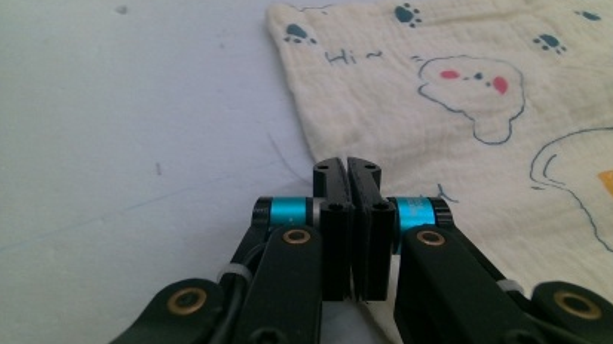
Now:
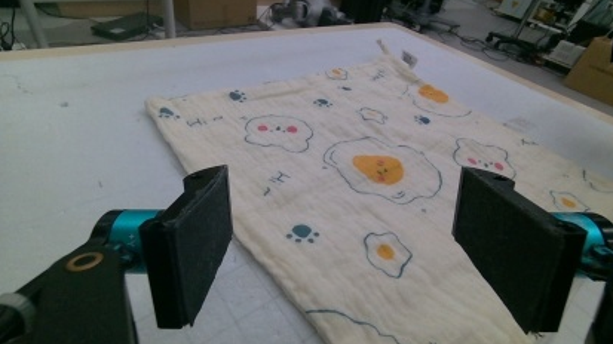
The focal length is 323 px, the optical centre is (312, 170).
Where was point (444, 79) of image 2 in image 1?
out of view
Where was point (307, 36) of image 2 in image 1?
out of view
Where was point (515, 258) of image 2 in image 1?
on the gripper
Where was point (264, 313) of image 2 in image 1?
out of view
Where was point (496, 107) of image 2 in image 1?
out of view
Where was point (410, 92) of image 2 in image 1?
out of view
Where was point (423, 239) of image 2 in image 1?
out of view
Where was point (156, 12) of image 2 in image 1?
out of view
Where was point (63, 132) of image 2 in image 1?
[116, 60]
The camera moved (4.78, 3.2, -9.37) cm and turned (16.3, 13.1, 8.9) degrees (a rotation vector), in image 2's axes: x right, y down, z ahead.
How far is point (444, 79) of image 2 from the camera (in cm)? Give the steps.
In image 1: out of view, so can't triangulate
Depth by eye ≈ 41.9 cm
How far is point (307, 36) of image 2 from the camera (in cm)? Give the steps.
In image 1: out of view, so can't triangulate
Depth by eye ≈ 46.1 cm
